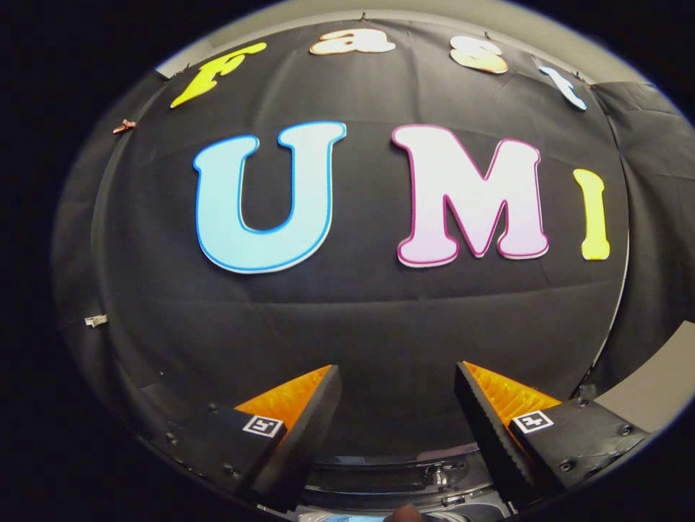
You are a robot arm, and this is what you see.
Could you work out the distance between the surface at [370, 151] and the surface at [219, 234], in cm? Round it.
33
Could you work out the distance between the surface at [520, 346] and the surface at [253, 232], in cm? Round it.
63
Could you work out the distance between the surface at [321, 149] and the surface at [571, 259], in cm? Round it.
65
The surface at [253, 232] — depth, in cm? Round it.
41
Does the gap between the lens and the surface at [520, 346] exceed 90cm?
nope
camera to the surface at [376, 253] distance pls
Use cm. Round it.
40
